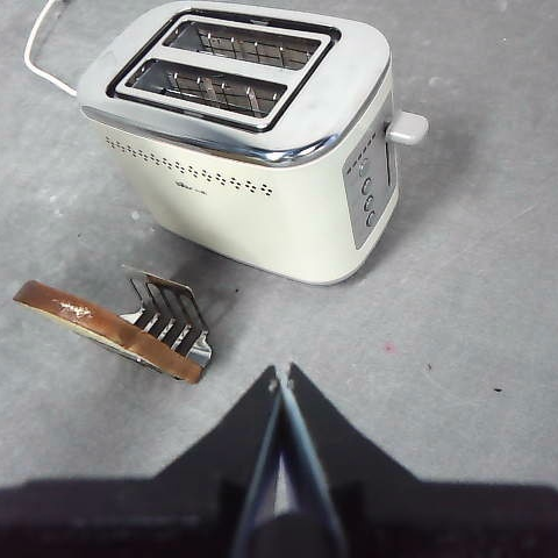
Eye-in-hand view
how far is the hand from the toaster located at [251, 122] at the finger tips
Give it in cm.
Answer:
27.5 centimetres
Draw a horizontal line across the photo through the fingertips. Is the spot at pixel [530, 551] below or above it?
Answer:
below
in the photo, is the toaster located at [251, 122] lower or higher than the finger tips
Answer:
higher
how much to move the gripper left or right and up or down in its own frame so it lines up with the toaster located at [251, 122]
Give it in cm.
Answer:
left: 2.2 centimetres, up: 4.1 centimetres
